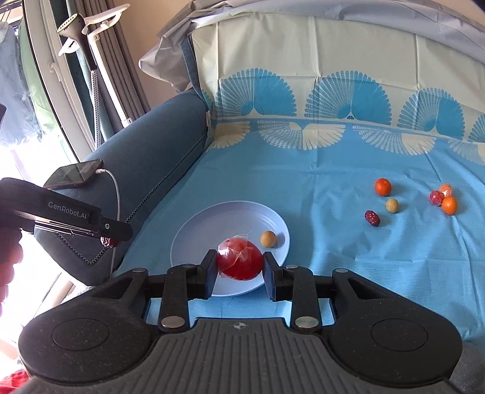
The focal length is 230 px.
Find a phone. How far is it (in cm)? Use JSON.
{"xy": [73, 175], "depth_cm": 36.4}
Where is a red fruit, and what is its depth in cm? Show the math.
Position in the image: (239, 260)
Edge pixels: (239, 237), (239, 280)
Span in the image = 280 - 237 = 43 px
Real span ~ 2.5 cm
Distance from the camera = focal length * real span / span in the image = 230 * 2.5 / 43 = 13.4 cm
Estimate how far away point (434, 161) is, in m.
0.42
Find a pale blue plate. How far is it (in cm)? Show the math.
Position in the image: (219, 222)
Edge pixels: (176, 233), (289, 232)
Span in the image = sqrt((289 - 176)**2 + (233 - 232)**2) = 113 px
Real span ~ 19.4 cm
Distance from the camera = focal length * real span / span in the image = 230 * 19.4 / 113 = 39.5 cm
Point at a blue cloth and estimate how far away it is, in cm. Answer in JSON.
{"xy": [426, 255], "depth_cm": 26.5}
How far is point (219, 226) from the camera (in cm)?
41.1
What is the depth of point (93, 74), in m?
0.61
